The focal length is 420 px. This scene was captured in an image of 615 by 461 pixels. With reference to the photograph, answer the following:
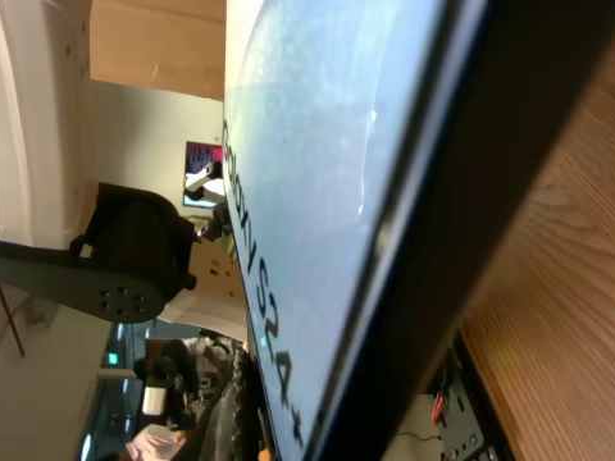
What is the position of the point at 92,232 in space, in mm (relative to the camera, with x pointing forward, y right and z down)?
(283, -152, 1)

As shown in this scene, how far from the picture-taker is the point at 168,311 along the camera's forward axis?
0.330 meters

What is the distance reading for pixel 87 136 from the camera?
0.256 meters

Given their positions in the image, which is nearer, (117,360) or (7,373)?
(7,373)

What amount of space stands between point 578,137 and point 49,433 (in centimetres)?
519.5

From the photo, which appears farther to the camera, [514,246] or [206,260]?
[514,246]

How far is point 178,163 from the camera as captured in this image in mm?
3883

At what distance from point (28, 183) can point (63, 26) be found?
0.095m

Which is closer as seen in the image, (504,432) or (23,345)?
(504,432)

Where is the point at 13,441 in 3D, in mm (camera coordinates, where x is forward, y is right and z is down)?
(3909, -2921, 2097)

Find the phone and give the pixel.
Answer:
(335, 154)

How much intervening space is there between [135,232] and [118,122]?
12.808 feet

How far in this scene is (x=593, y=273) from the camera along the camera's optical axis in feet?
1.143

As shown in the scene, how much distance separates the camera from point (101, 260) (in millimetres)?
279

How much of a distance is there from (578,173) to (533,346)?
160 millimetres

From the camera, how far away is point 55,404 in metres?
4.265

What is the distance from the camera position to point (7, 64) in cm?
18.8

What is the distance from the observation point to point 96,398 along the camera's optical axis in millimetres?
4514
